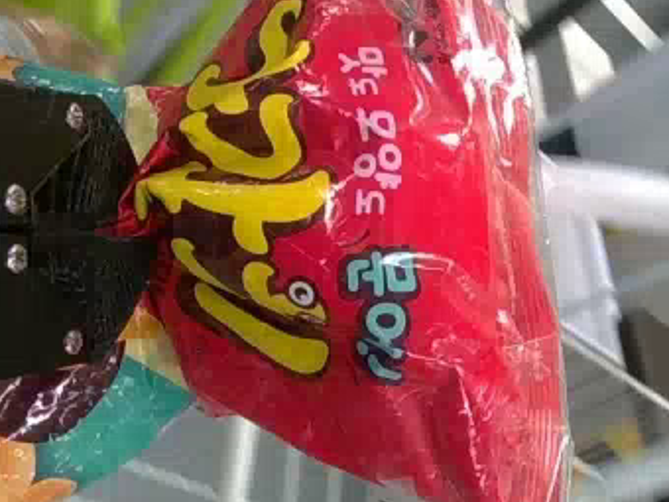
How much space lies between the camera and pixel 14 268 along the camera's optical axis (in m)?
0.138

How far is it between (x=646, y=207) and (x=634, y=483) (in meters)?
0.242

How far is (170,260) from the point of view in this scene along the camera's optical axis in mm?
168

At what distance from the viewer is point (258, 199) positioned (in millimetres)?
152

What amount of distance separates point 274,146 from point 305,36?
0.086 feet

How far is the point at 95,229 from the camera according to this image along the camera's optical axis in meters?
0.158

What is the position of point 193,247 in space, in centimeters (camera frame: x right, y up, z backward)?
(-2.8, 0.1, -16.1)

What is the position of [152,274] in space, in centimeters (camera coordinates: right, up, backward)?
(-3.9, -0.5, -17.1)

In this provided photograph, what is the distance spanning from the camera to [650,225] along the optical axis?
28.2 centimetres

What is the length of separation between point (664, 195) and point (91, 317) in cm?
21.1

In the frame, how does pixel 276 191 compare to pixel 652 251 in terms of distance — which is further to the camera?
pixel 652 251

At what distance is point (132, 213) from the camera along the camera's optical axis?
16.5 centimetres

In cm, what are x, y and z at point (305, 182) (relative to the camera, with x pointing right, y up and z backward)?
(-0.5, 1.3, -15.2)

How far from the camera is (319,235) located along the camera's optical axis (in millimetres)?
148

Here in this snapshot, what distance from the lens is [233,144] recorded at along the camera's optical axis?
6.38 inches

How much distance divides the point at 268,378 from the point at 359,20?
0.079m

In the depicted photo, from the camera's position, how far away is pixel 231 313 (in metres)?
0.165

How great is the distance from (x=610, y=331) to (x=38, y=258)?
1.592 m

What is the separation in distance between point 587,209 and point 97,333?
0.189m
